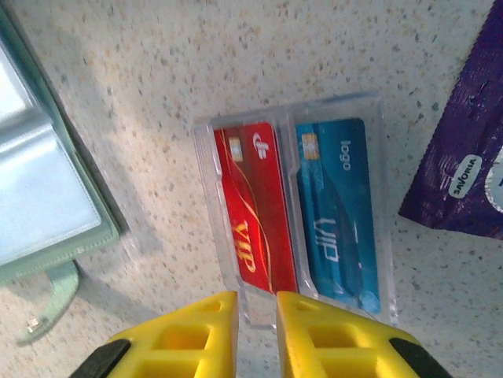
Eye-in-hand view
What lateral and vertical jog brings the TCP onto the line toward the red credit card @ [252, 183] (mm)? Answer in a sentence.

You'd go 2 millimeters left and 12 millimeters up.

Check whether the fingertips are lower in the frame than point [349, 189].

Yes.

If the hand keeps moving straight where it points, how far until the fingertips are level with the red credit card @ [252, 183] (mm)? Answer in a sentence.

The red credit card @ [252, 183] is 64 millimeters ahead.

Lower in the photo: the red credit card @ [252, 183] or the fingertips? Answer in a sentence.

The fingertips are lower in the photo.

